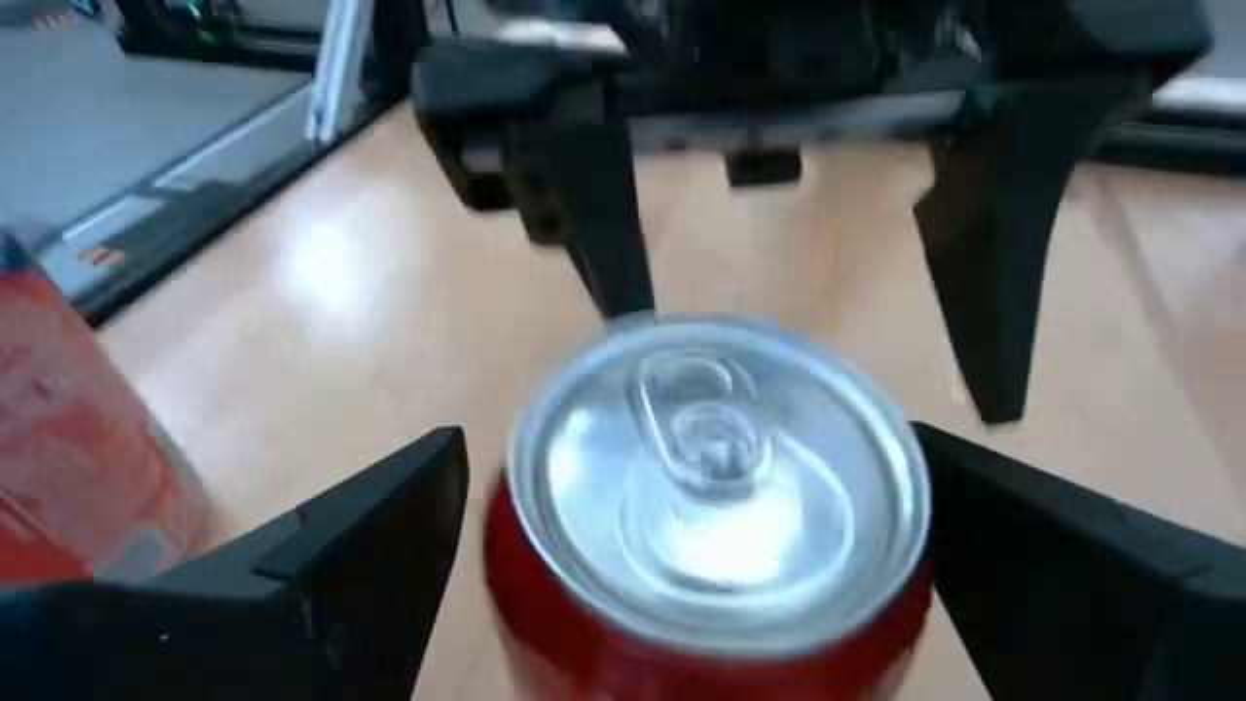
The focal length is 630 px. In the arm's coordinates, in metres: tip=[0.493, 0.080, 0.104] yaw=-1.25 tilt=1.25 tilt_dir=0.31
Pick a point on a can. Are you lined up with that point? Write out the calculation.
Can: at (707, 516)
Where the gripper would land if lowered vertically: (678, 457)
Error right in the image ≈ 0.000 m
Error up in the image ≈ -0.024 m
Image right, in the arm's axes = (cos(yaw), sin(yaw)) = (cos(-1.25), sin(-1.25)) = (0.315, -0.949)
Image up, in the arm's axes = (-sin(yaw), cos(yaw)) = (0.949, 0.315)
Move = error right · image right + error up · image up = 0.000 · (0.315, -0.949) + (-0.024) · (0.949, 0.315) = (-0.023, -0.008) m
Target = tip + move = (0.493, 0.080) + (-0.023, -0.008) = (0.470, 0.072) m
Distance to move = √((-0.023)² + (-0.008)²) = 0.024 m
Lined up (within 0.02 m)? 0.024 ≥ 0.02, so no
